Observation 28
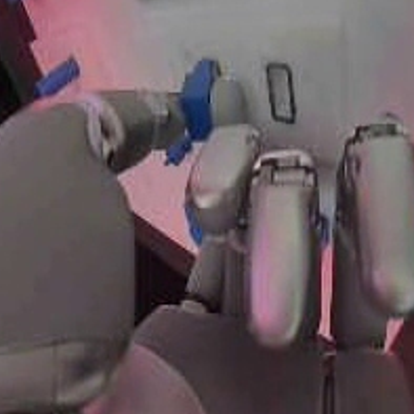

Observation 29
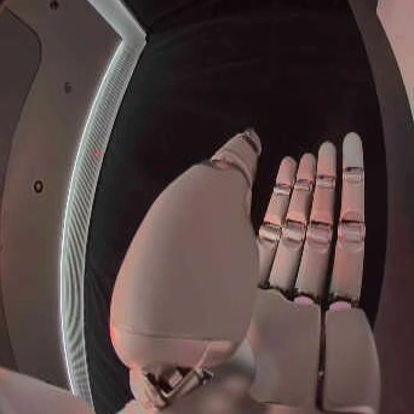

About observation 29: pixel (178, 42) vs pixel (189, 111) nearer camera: pixel (189, 111)
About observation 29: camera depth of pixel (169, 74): 930 millimeters
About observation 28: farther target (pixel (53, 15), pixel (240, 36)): pixel (53, 15)
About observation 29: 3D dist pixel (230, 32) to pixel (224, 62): 221 millimeters
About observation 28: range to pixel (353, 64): 93 millimeters
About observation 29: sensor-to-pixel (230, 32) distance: 725 millimeters
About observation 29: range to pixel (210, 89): 722 millimeters
